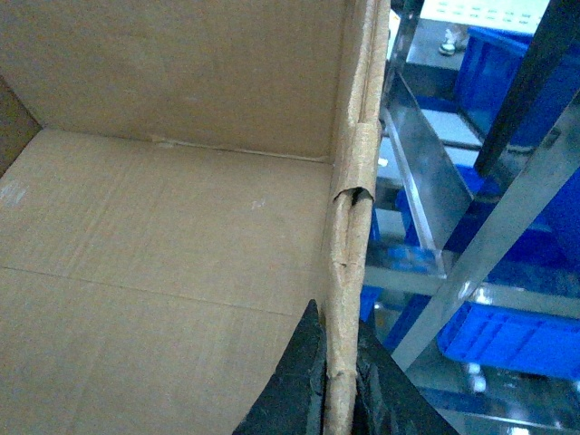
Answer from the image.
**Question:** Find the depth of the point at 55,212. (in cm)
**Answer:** 30.0 cm.

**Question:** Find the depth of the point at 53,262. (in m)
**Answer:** 0.278 m.

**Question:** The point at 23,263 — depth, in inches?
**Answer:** 10.9 in.

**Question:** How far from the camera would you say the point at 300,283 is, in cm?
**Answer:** 27.0 cm.

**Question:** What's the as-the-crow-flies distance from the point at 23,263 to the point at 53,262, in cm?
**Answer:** 2.3 cm.

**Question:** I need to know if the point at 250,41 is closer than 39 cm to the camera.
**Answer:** Yes.

